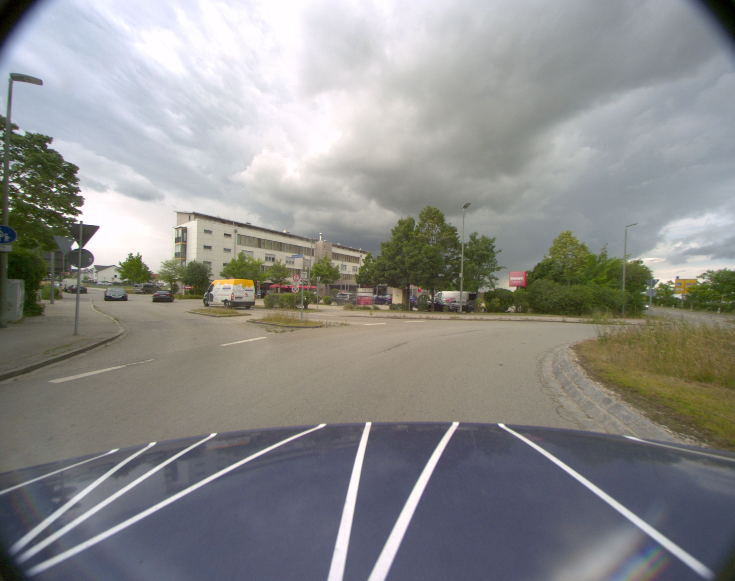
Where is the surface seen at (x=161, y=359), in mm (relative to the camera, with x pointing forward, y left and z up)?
(6240, 5010, -1603)

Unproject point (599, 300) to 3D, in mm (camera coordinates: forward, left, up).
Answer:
(22061, -19654, -586)

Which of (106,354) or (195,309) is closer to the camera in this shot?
(106,354)

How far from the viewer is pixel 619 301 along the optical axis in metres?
21.5

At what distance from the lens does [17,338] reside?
7637 millimetres

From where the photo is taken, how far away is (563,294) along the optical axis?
68.9 feet

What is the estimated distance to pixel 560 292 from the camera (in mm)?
21560

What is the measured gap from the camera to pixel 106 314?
51.2ft

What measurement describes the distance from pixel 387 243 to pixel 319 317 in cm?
893

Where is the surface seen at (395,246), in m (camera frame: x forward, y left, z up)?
(20.69, -2.14, 3.77)

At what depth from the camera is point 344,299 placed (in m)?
30.8

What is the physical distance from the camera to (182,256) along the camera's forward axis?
155 ft

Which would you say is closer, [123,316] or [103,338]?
[103,338]

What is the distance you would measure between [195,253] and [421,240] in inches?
1679

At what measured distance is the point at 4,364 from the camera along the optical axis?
5.18 m

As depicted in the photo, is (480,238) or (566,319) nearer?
(566,319)

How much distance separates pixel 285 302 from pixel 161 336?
12.4 meters

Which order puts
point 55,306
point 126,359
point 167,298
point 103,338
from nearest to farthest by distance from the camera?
1. point 126,359
2. point 103,338
3. point 55,306
4. point 167,298

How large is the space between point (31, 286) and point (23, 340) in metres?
7.18

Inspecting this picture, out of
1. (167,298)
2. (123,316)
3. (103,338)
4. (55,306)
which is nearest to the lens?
(103,338)

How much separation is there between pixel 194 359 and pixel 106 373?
58.7 inches

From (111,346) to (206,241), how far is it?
4551 centimetres

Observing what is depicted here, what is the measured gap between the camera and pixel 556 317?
2027 cm
